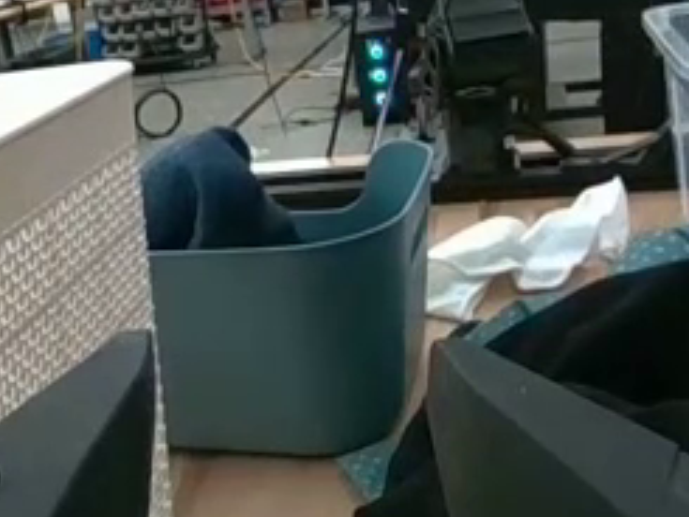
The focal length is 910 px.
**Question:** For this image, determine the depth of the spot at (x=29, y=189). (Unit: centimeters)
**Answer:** 22.5

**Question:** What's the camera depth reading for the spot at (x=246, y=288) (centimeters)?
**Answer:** 40.6

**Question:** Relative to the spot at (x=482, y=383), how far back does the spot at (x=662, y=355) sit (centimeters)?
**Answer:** 25.2

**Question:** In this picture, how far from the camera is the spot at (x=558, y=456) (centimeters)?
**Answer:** 7.8

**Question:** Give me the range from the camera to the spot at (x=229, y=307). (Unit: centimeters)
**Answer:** 41.2

